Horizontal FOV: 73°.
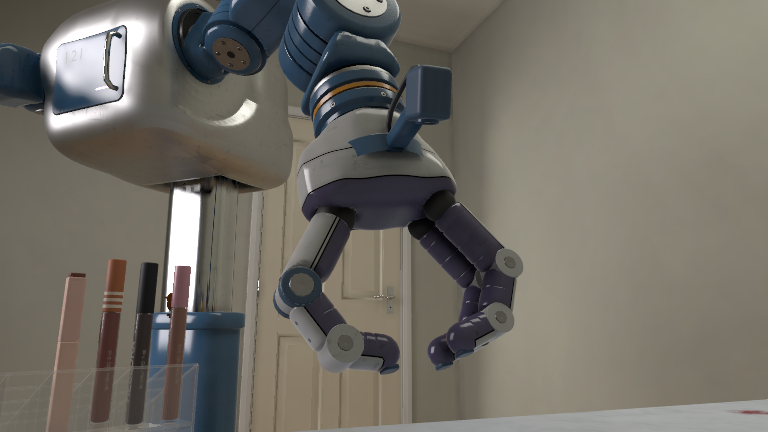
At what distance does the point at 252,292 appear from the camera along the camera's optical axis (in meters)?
2.586

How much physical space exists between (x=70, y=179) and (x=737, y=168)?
104.25 inches

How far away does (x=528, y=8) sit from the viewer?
259.5cm

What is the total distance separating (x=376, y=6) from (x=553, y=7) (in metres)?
2.373

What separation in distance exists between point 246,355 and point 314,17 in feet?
7.942

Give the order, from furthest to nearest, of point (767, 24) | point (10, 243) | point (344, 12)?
point (10, 243), point (767, 24), point (344, 12)

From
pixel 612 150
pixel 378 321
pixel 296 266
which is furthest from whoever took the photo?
pixel 378 321

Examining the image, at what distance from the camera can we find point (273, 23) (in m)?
0.722

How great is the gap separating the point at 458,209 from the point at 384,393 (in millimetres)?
2637

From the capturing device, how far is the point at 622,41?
6.560 feet

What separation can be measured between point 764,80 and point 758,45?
4.38 inches

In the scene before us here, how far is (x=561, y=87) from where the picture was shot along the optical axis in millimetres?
2311

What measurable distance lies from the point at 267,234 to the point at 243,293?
32.3 cm

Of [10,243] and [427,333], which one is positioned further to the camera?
[427,333]

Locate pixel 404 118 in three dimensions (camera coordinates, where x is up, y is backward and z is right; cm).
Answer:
(5.0, -26.4, 1.0)

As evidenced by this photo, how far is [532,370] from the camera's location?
2.338 m

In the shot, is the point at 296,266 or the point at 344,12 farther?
the point at 344,12

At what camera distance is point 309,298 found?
0.797 feet

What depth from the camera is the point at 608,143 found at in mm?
2024

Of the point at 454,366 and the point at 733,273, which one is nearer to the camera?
the point at 733,273

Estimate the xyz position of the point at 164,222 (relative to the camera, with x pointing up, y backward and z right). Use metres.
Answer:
(-0.032, -2.511, -1.066)

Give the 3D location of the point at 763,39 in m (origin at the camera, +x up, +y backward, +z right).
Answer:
(0.512, -1.499, 1.100)

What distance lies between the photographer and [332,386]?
8.719ft
